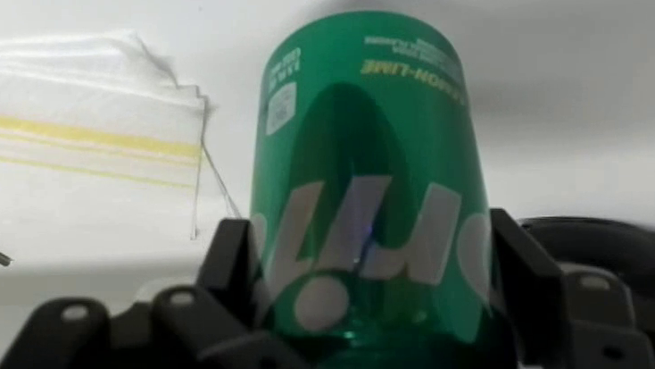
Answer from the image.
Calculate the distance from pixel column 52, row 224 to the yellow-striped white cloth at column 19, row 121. 11.0 cm
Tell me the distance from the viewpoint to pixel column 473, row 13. 19.6 cm
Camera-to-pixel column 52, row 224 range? 35.1 cm
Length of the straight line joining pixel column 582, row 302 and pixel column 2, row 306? 50.1 cm
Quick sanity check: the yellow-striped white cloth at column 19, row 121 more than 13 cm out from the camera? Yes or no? yes
